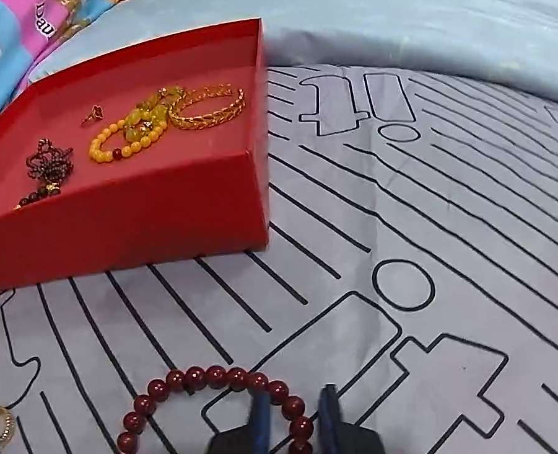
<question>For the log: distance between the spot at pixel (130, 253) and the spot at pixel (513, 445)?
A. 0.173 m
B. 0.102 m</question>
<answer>A</answer>
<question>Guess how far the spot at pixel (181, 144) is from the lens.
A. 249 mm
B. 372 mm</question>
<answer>A</answer>
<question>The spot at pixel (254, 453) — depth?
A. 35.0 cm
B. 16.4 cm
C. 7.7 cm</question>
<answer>C</answer>
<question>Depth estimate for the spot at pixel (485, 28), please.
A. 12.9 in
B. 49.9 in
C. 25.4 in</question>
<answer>A</answer>
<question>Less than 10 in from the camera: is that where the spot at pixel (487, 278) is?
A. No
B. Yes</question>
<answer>B</answer>
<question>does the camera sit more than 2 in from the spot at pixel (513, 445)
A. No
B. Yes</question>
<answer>B</answer>
